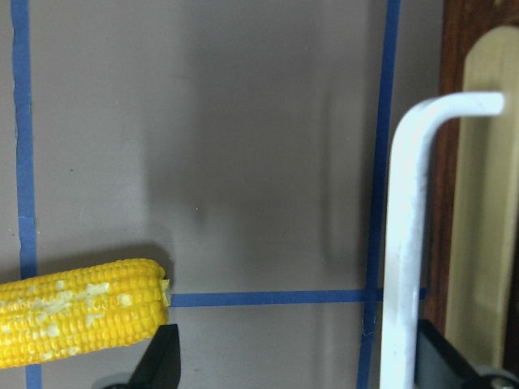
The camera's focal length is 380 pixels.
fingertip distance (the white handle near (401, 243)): 61 millimeters
